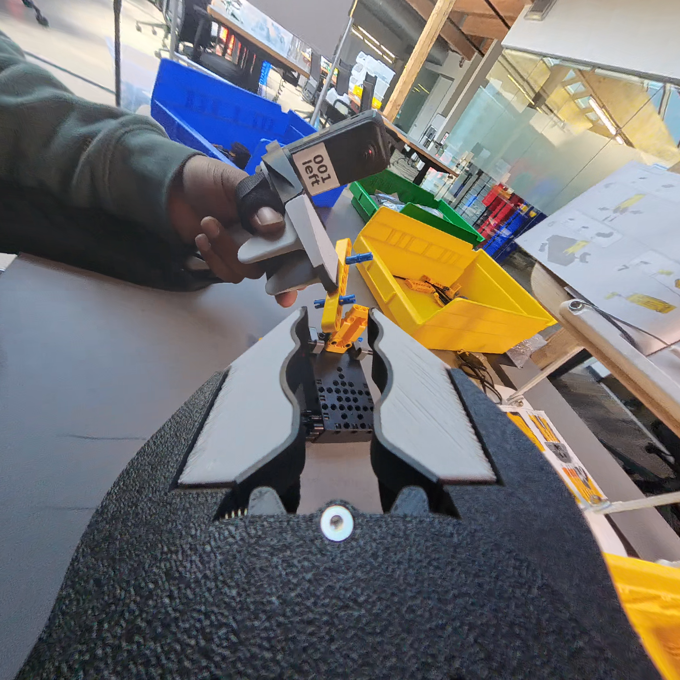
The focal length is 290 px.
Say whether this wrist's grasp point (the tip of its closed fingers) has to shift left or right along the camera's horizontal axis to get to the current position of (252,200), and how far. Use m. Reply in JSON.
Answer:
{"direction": "left", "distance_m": 0.057}

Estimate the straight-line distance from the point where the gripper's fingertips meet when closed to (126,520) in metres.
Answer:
0.117

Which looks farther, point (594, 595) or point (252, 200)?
point (252, 200)

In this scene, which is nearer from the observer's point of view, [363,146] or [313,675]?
[313,675]

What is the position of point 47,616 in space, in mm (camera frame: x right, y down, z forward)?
(-123, 116, 120)

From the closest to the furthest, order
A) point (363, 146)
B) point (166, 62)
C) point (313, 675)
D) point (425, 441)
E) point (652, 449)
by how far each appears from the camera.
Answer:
point (313, 675)
point (425, 441)
point (363, 146)
point (166, 62)
point (652, 449)

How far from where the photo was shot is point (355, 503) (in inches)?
8.45

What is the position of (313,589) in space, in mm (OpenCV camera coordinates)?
(-4, 38, 44)

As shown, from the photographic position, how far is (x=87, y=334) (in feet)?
0.669

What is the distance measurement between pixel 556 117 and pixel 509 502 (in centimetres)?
587.8

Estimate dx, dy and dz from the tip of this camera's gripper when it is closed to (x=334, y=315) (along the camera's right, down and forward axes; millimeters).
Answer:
(-3, 1, 1)

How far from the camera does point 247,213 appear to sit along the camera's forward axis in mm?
189

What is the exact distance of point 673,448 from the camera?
1.582 meters

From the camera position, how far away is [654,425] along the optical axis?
1694 mm

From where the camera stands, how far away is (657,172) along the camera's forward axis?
28.0 cm

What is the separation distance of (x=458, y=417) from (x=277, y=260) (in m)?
0.191

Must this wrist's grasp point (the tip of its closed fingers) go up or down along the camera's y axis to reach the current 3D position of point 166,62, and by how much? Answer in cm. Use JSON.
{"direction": "up", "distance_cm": 38.1}

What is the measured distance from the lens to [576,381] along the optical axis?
2.762m

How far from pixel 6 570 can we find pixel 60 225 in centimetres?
23.6

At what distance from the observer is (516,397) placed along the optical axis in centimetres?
38.8

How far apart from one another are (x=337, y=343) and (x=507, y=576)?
22.9 cm

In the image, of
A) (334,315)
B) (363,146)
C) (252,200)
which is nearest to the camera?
(334,315)

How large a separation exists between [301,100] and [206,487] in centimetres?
532.5

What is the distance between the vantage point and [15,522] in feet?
0.434

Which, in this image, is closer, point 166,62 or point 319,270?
point 319,270

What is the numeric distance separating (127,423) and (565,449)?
0.522 metres

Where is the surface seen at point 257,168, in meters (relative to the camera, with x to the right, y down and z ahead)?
(-0.077, -0.160, 0.266)
